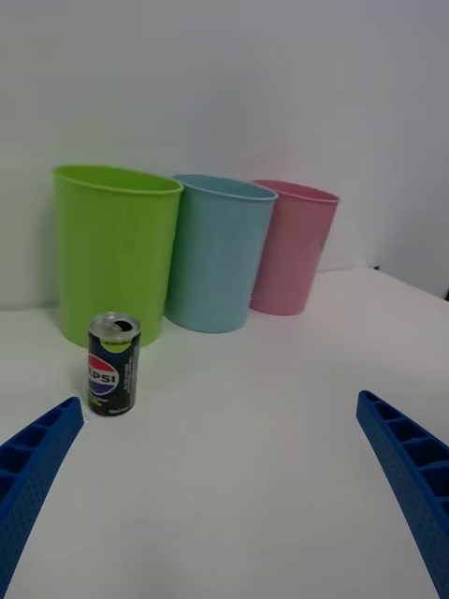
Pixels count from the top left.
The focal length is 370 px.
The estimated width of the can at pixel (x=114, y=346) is 4.8 centimeters.
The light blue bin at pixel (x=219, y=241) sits 52.5 centimeters from the camera.
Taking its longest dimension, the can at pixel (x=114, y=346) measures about 11.1 centimeters.
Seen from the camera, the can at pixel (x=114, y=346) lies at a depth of 35.9 centimeters.
